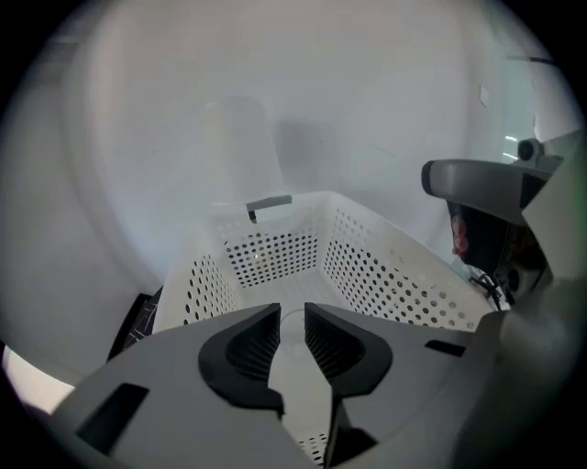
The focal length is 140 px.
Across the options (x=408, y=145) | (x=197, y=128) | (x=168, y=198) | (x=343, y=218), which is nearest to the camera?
(x=343, y=218)

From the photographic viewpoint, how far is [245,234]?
0.812ft

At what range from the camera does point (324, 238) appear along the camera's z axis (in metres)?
0.311

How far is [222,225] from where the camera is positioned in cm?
22.1

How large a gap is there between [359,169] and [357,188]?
0.062 m

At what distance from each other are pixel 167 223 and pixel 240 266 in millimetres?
472

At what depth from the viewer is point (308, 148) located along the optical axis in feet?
1.161

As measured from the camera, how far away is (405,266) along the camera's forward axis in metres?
0.150

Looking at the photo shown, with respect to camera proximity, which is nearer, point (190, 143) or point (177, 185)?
point (190, 143)

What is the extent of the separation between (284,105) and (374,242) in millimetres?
387

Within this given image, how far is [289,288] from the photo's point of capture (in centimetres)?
32.6

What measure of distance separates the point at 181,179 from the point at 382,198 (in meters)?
0.713

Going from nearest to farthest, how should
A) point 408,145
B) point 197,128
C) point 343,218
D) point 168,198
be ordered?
point 343,218 < point 197,128 < point 408,145 < point 168,198

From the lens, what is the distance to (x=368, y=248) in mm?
206

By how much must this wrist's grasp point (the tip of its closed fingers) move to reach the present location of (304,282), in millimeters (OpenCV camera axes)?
(17, 67, 226)

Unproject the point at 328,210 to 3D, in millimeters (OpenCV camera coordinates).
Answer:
(70, -50, 272)

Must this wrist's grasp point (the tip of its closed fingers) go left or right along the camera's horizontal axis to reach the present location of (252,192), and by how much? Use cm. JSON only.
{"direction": "left", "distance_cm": 8.5}

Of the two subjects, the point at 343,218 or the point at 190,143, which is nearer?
the point at 343,218

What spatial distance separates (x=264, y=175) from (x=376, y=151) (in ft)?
1.184

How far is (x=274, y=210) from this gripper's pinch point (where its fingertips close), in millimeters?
174

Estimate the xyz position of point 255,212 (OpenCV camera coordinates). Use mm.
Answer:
(-67, -40, 234)

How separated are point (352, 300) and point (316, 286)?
9.8 cm

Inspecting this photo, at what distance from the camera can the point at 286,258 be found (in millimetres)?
310

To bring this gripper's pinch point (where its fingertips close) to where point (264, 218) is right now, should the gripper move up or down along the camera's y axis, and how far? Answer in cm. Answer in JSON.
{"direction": "up", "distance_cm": 8.3}

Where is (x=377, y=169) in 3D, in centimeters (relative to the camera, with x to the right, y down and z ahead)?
(27.3, -21.4, 39.1)

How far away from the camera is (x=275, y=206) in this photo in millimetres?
244

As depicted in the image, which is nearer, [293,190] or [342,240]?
[342,240]
